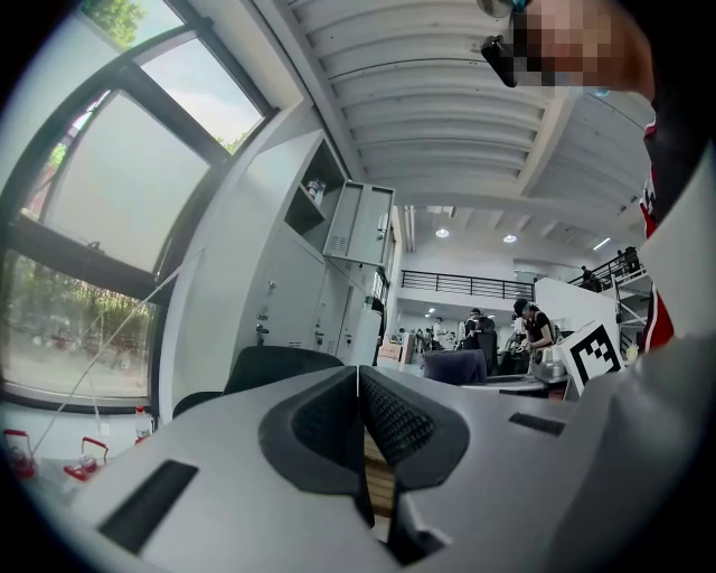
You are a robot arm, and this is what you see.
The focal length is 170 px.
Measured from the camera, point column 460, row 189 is 163.0 cm away.
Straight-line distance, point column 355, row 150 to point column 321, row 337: 194.9 cm.
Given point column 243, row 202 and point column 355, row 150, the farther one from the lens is point column 355, row 150.
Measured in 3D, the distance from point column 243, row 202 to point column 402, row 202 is 191.7 cm.
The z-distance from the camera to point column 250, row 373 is 32.5 cm.
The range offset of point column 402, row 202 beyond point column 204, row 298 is 155.8 cm.
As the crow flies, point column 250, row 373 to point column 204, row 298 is 33.5 cm.
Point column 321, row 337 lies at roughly 71.9 cm from the camera.
